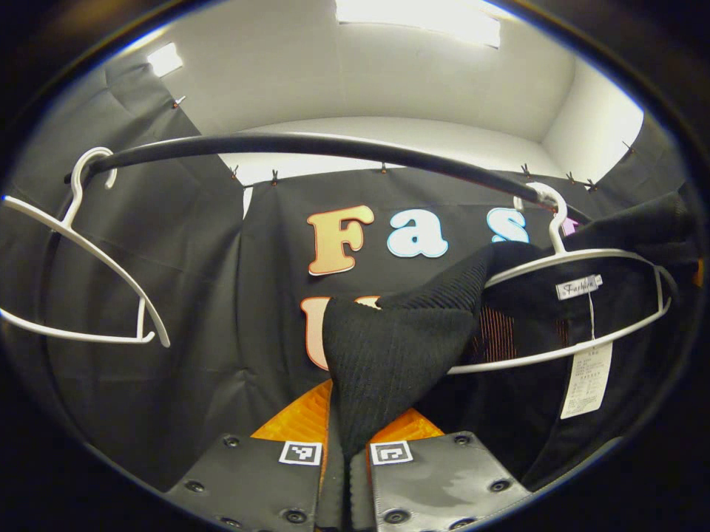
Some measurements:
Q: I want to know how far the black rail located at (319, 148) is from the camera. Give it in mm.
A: 148 mm
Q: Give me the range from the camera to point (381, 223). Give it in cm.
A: 92.8 cm
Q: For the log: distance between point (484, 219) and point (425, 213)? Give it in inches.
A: 9.8 in
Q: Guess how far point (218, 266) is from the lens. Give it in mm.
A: 841 mm
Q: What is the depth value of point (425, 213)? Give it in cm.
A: 91.7 cm
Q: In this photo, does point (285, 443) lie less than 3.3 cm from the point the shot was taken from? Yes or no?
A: no
